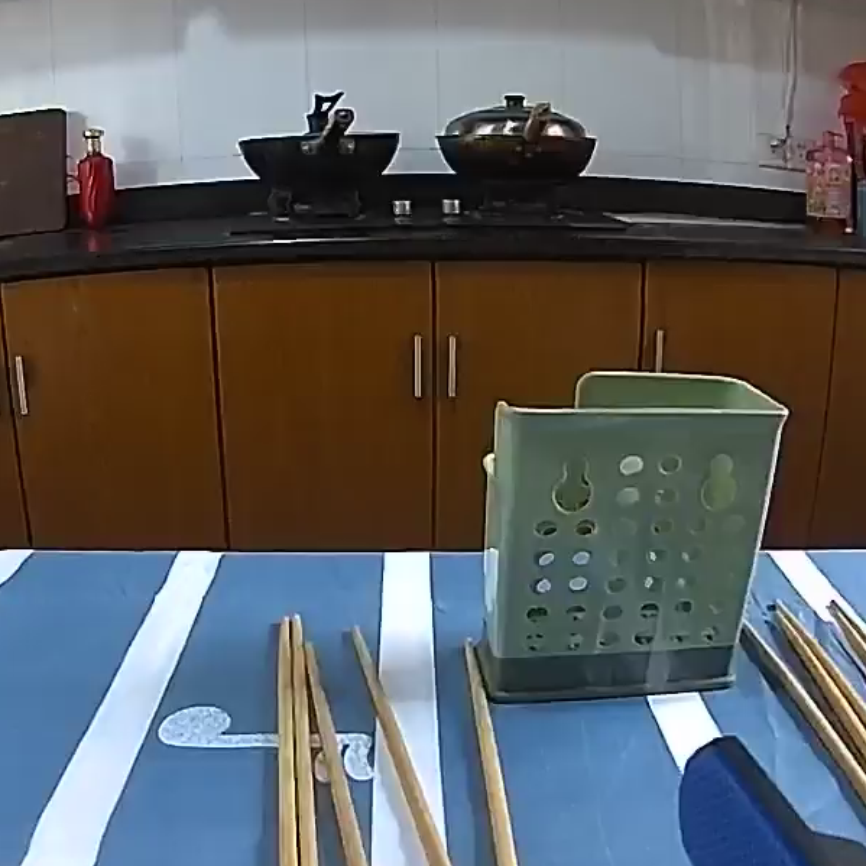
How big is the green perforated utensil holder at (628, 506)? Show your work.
Physical size ≈ 15.7 cm
Opposite edges: (629, 694), (638, 373)
Size in pixels = √((638 − 629)² + (694 − 373)²) = 321 px
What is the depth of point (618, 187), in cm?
194.3
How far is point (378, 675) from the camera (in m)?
0.442
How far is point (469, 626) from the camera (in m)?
0.486
